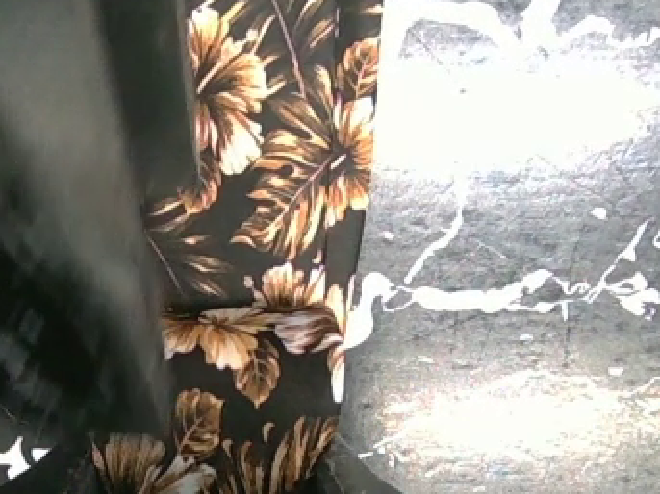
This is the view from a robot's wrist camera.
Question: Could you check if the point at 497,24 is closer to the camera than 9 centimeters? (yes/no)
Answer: no

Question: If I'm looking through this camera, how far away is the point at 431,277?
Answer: 15.0 centimeters

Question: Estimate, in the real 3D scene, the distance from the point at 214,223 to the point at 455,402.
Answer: 6.0 centimeters

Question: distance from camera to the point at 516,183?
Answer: 14.9 centimeters

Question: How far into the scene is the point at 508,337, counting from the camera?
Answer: 15.2 centimeters

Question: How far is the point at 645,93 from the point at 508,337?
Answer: 5.1 centimeters

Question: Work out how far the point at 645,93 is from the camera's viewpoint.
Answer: 14.9 centimeters

